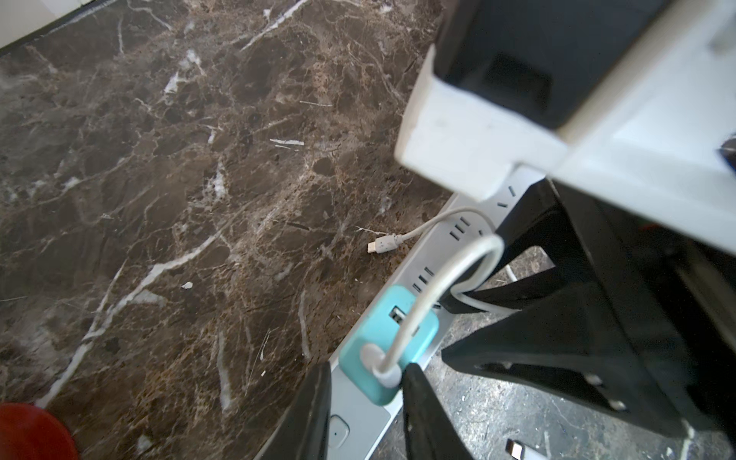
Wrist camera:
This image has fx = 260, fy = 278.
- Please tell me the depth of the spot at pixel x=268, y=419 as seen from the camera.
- 15.7 cm.
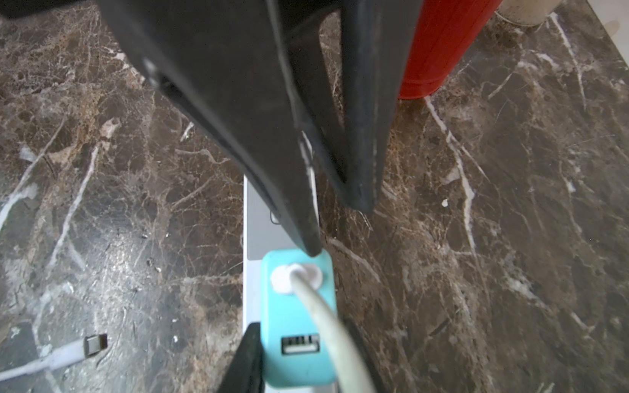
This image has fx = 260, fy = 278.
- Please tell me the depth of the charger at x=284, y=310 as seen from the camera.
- 8.4 cm.
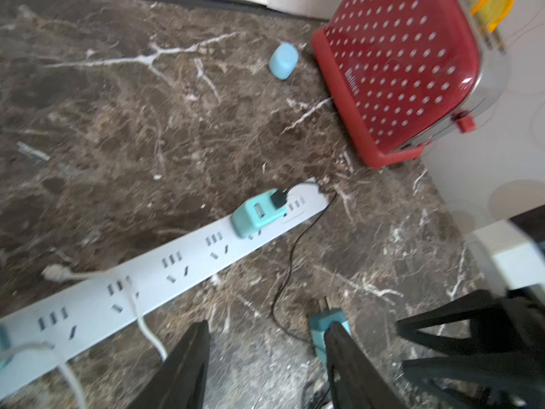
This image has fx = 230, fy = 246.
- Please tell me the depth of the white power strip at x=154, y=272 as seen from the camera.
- 19.1 cm.
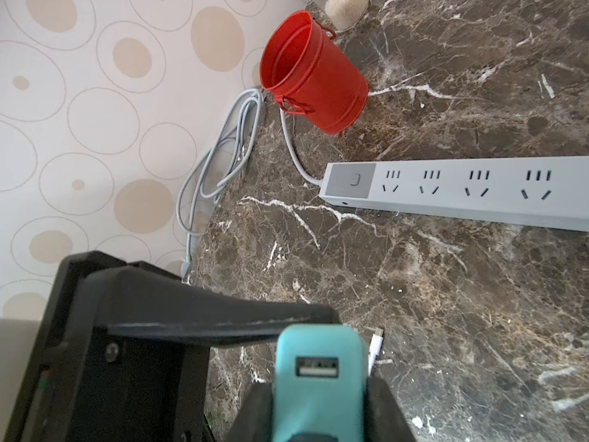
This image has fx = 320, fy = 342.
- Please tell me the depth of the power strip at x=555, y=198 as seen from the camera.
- 21.2 cm.
